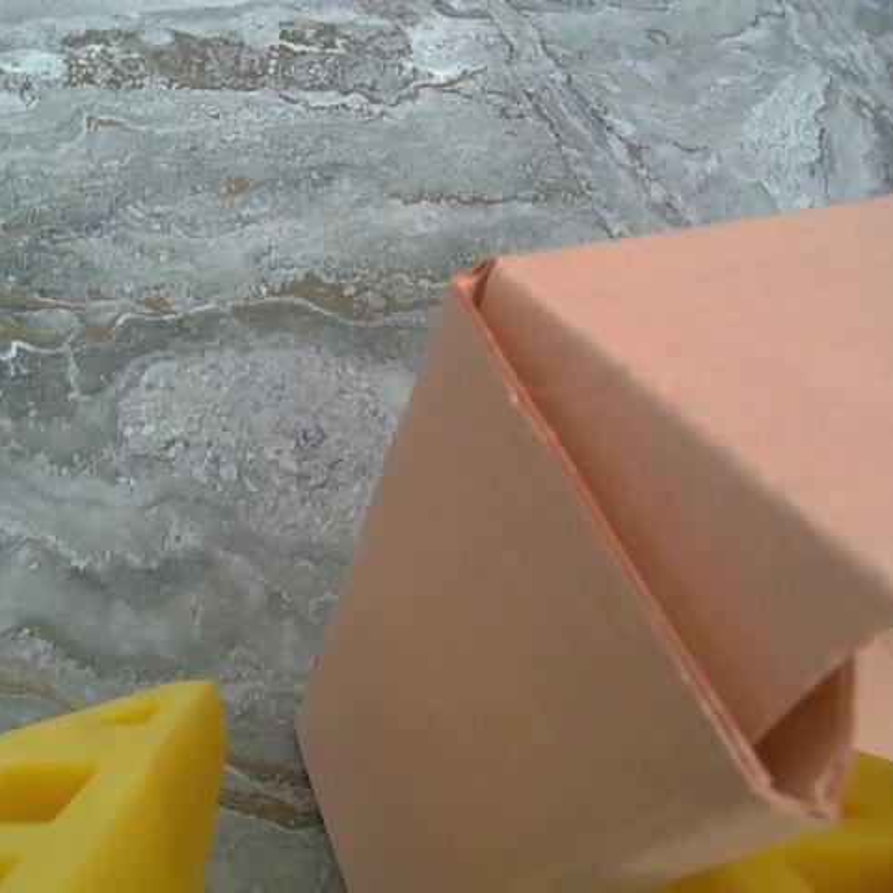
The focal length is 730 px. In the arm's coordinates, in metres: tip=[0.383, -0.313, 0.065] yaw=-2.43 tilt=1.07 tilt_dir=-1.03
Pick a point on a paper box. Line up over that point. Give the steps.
Paper box: at (683, 464)
Going straight down, the gripper lands at: (402, 722)
Error right in the picture ≈ 0.001 m
Error up in the picture ≈ 0.003 m
Picture right, in the arm's axes = (cos(yaw), sin(yaw)) = (cos(-2.43), sin(-2.43)) = (-0.757, -0.653)
Picture up, in the arm's axes = (-sin(yaw), cos(yaw)) = (0.653, -0.757)
Move = error right · picture right + error up · picture up = 0.001 · (-0.757, -0.653) + 0.003 · (0.653, -0.757) = (0.001, -0.003) m
Target = tip + move = (0.383, -0.313) + (0.001, -0.003) = (0.384, -0.316) m
Length of the move = √(0.001² + (-0.003)²) = 0.003 m
Lined up to begin with (within 0.02 m)? 0.003 < 0.02, so yes
